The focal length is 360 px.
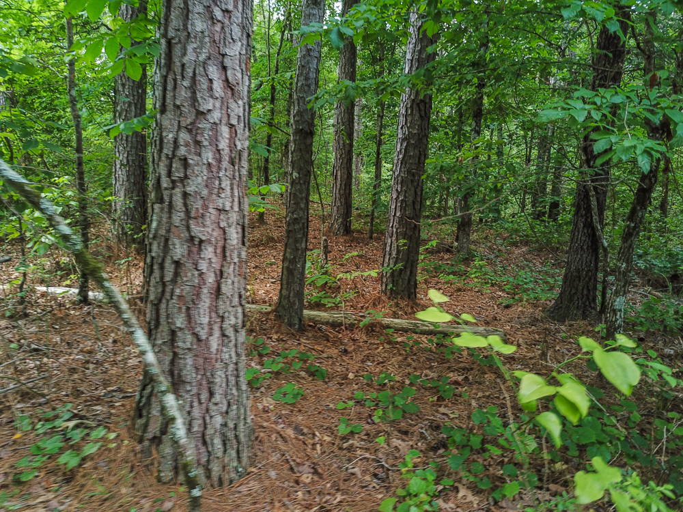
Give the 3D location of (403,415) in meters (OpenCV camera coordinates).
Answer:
(0.55, 1.41, 3.20)

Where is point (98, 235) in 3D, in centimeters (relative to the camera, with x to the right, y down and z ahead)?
(-301, -25, 446)

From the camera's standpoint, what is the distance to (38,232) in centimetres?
143

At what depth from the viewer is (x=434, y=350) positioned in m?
4.41

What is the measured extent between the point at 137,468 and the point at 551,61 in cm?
468

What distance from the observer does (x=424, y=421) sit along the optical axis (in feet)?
10.3

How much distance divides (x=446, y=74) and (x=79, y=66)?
675 cm

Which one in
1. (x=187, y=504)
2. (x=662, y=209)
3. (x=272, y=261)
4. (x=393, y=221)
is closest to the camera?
(x=187, y=504)

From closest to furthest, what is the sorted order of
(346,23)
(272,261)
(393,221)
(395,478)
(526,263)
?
(395,478) < (346,23) < (393,221) < (272,261) < (526,263)

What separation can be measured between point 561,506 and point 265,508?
5.77ft

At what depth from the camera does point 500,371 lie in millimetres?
3898

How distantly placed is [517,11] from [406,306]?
12.3 ft

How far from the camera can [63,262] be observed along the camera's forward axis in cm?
381

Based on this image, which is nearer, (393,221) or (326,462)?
(326,462)

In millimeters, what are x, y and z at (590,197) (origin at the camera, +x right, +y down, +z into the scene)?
(2570, -603, 3730)

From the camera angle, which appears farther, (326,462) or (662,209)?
(662,209)

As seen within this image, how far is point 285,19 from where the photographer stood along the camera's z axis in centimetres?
905

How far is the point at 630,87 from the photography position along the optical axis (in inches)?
100

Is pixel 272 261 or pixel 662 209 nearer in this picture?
pixel 272 261

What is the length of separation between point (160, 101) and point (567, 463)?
12.1 feet

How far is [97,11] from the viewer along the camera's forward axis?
2.15 m

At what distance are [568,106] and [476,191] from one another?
4.79 metres

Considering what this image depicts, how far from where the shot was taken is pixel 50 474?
211 cm
